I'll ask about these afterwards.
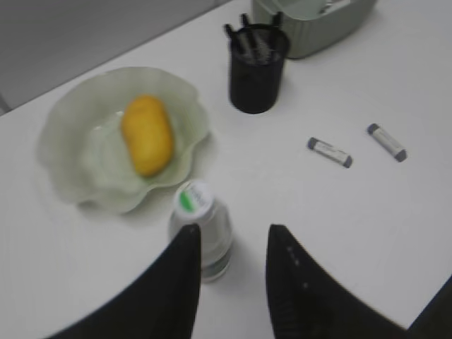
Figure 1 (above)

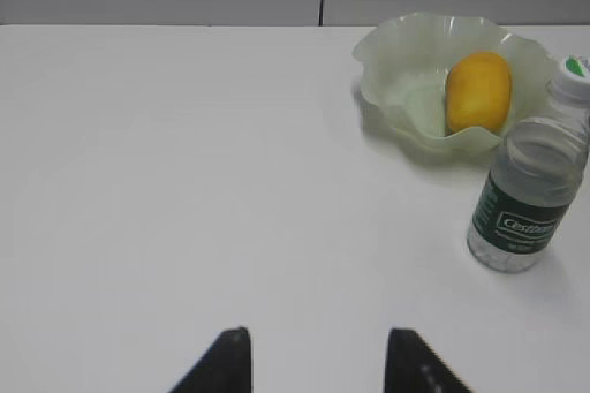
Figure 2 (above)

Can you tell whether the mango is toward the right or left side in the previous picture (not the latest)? Left
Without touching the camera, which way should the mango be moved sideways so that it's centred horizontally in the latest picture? Left
